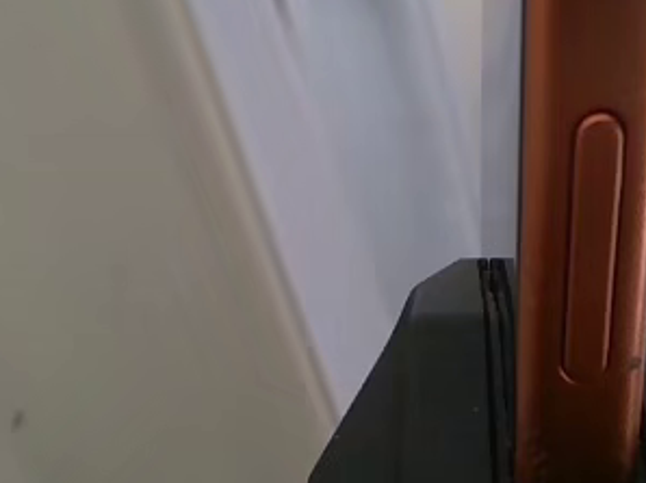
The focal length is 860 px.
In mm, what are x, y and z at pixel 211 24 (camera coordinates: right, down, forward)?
(-25, -49, 195)

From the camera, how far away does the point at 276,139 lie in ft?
0.66

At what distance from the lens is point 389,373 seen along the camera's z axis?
0.07m

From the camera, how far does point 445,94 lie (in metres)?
0.29

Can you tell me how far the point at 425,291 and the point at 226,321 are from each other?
0.10 m

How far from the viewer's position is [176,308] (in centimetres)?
16.4

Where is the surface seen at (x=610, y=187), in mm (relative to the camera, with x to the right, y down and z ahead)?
(19, -4, 54)

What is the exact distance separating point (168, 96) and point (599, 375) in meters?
0.14

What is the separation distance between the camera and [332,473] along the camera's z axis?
0.07 m

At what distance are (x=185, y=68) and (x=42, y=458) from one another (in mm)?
88

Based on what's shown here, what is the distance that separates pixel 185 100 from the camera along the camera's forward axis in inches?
7.19

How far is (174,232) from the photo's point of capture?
170 millimetres

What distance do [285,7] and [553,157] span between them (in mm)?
174

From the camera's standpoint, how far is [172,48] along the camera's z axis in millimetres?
183

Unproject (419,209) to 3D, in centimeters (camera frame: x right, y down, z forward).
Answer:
(2.9, -1.0, 25.6)

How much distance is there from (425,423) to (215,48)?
14.3 cm

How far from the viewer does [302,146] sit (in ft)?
0.69
